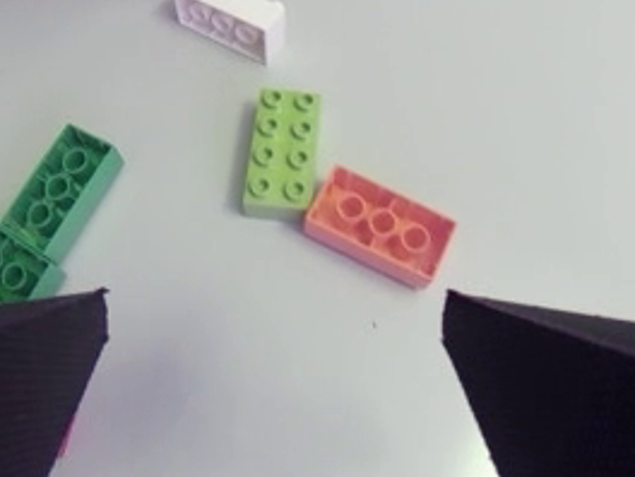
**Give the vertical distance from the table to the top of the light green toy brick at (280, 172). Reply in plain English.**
Its top is 2.2 centimetres up.

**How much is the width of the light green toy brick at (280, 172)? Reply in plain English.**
I'd put it at 2.9 centimetres.

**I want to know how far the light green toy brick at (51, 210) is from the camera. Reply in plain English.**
I'd say 24.1 centimetres.

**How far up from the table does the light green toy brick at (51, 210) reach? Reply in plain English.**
It stands 2.3 centimetres high.

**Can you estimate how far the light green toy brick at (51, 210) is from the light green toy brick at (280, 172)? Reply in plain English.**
About 10.9 centimetres.

